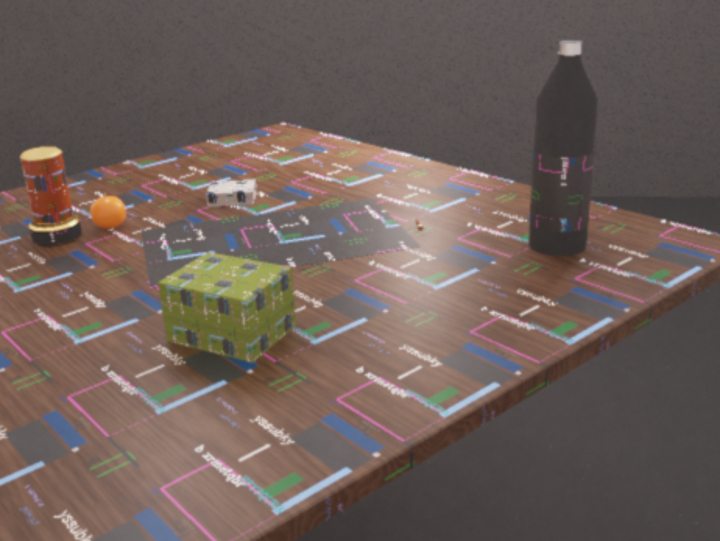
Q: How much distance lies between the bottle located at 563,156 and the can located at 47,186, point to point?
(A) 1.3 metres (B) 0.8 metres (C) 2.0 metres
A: B
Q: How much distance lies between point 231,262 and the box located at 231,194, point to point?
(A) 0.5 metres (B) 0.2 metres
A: A
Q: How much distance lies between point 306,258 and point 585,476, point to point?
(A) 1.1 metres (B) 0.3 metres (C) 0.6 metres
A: A
